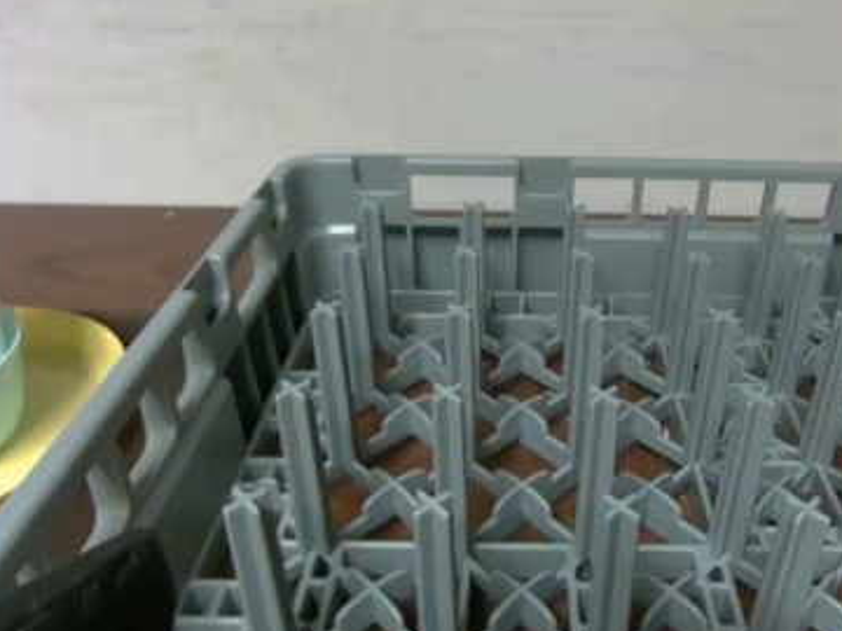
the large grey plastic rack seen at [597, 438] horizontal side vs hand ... Right
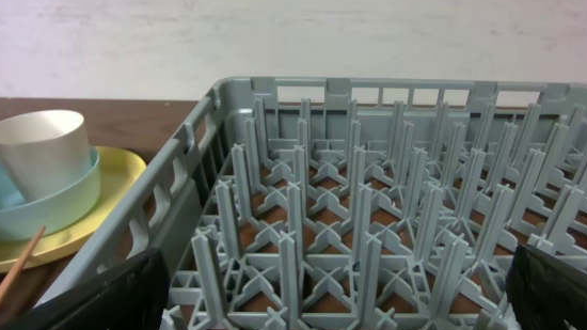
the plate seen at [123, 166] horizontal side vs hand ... Left
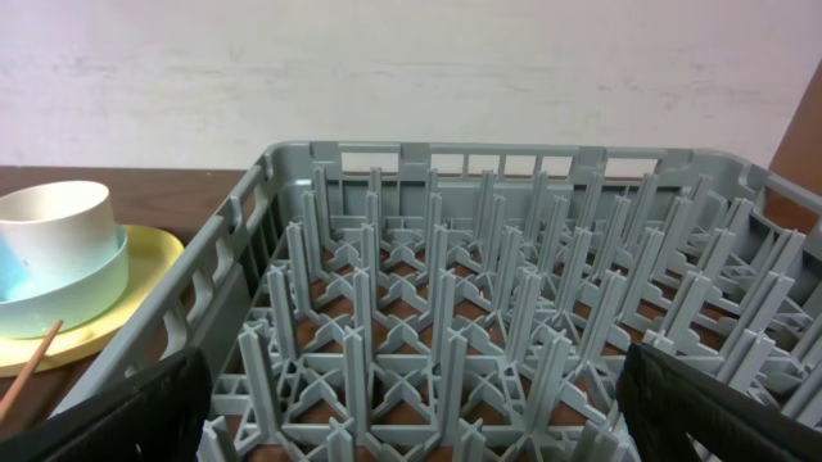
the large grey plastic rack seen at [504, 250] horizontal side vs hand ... Right
